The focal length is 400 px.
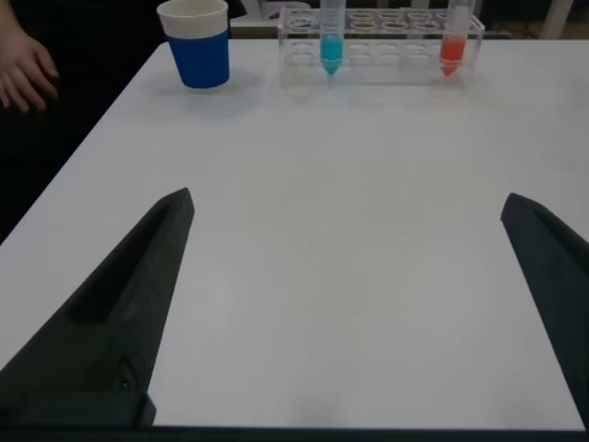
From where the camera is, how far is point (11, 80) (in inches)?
29.81

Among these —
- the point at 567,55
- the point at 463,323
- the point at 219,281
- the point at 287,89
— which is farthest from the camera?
the point at 567,55

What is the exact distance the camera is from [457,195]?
1.109 ft

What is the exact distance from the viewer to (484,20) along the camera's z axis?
8.783 feet

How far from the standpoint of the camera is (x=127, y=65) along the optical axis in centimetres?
82.9

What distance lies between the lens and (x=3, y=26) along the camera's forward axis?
0.787 meters

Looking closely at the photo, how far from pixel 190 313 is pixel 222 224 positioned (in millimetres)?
84

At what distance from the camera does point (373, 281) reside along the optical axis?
0.276 meters

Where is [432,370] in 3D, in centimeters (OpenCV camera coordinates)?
(8.1, 8.7, 22.8)

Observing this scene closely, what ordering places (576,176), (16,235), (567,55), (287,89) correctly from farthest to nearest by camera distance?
(567,55)
(287,89)
(576,176)
(16,235)

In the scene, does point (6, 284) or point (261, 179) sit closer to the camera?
point (6, 284)

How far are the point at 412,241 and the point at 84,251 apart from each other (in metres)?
0.251

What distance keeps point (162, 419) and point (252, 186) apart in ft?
0.654

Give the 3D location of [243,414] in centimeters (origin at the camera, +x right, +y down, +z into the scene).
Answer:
(-2.7, 10.5, 21.6)

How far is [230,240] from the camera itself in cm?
31.0

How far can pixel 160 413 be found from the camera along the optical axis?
21.8 centimetres

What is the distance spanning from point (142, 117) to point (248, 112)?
0.117m

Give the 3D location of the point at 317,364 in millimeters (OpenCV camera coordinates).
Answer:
(14, 85, 234)

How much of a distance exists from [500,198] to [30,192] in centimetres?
79.0

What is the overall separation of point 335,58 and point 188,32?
169mm

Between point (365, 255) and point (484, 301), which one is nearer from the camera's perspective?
point (484, 301)

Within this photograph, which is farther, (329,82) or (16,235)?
(329,82)

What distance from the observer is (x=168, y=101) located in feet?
1.557
